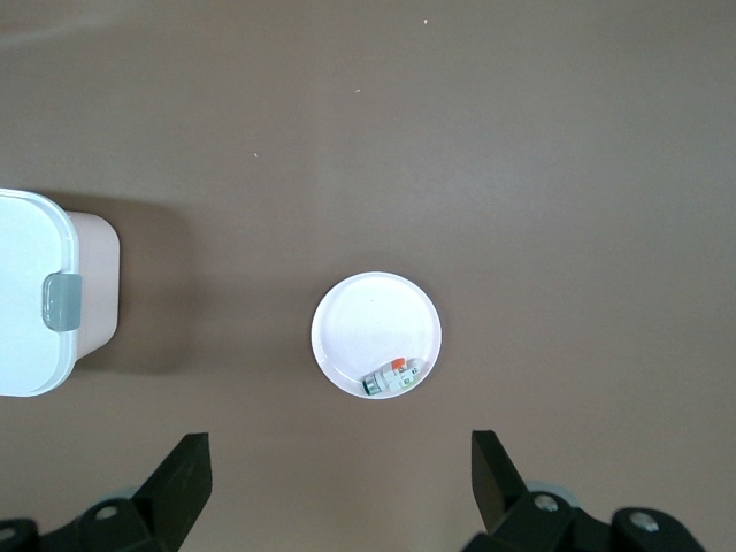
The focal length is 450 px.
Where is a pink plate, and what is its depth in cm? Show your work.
Pixel: (376, 332)
Opposite edges: (330, 289), (421, 381)
Size in the image = √((421 − 330)² + (381 − 289)²) = 129 px
True size ≈ 18.5 cm
Depth = focal length × true size ÷ size in the image = 450 × 18.5 ÷ 129 = 64.5 cm
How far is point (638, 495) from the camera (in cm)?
66.5
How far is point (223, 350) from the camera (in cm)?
65.8
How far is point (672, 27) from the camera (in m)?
0.592
